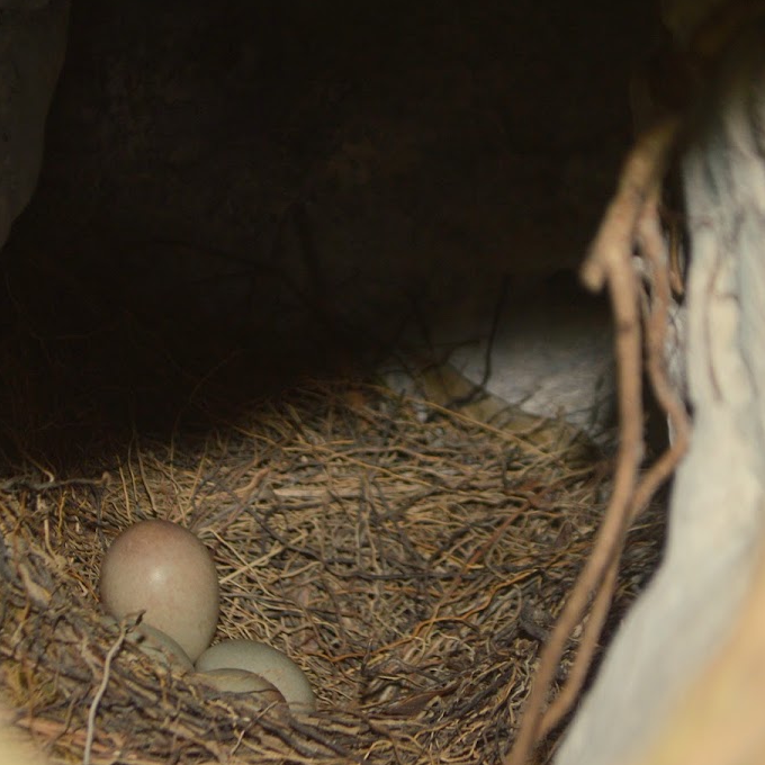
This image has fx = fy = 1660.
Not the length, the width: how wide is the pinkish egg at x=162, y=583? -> To grasp the pinkish egg at x=162, y=583, the gripper must open about 24 mm.
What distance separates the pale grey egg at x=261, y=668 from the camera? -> The range from the camera to the pale grey egg at x=261, y=668 is 358 mm.
